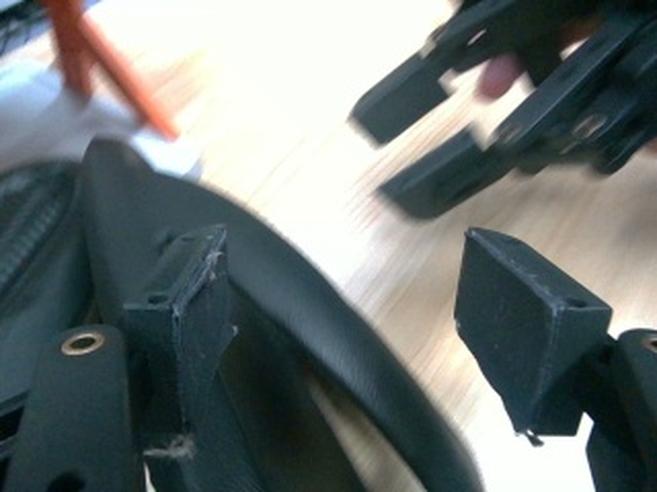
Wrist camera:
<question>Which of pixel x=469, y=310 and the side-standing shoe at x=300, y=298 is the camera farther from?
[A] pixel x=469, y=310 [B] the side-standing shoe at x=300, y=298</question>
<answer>[B] the side-standing shoe at x=300, y=298</answer>
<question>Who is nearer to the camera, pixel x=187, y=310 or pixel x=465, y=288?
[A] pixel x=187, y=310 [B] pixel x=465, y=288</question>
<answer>[A] pixel x=187, y=310</answer>
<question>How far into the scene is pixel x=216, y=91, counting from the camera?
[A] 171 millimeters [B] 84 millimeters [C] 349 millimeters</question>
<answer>[C] 349 millimeters</answer>
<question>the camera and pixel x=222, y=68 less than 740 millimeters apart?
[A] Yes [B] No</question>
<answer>[A] Yes</answer>
